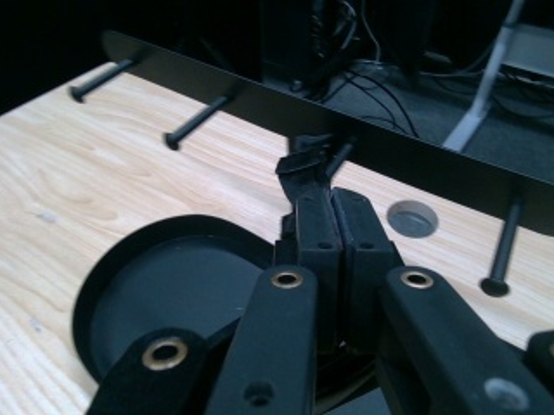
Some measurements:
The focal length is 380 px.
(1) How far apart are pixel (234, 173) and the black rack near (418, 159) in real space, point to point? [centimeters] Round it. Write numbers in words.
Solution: Thirty centimetres.
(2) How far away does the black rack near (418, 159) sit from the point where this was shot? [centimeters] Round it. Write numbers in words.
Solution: Fourteen centimetres.
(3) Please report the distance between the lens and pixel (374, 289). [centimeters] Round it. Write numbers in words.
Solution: Eight centimetres.
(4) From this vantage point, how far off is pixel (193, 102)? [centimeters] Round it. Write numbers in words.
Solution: Fifty-three centimetres.
